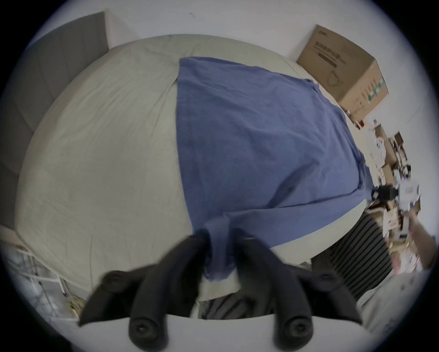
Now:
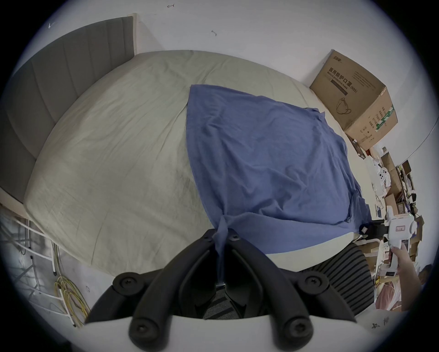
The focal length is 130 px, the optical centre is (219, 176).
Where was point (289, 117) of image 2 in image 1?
[288, 86]
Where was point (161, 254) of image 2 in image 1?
hidden
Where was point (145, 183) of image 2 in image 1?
[141, 169]
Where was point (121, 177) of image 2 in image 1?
[107, 168]
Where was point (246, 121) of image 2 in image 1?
[248, 88]
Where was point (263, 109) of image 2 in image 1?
[262, 78]
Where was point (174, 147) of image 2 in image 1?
[172, 120]
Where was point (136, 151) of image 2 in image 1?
[123, 132]
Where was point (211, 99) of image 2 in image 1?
[205, 70]
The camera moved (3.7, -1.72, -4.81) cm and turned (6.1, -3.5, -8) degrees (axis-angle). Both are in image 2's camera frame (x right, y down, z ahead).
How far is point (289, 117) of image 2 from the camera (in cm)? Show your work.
Same point in image 1: (288, 86)
Lens distortion: too large to triangulate
Depth: about 36.3 cm
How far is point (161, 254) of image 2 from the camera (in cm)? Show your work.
Same point in image 1: hidden, so can't triangulate
Depth: about 14.9 cm
